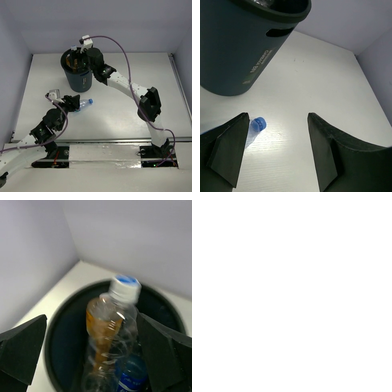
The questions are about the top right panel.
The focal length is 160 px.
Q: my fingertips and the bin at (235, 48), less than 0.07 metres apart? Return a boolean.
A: False
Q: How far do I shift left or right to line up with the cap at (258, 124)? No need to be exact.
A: 0.05 metres to the left.
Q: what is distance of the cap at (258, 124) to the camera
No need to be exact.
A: Approximately 0.35 metres.
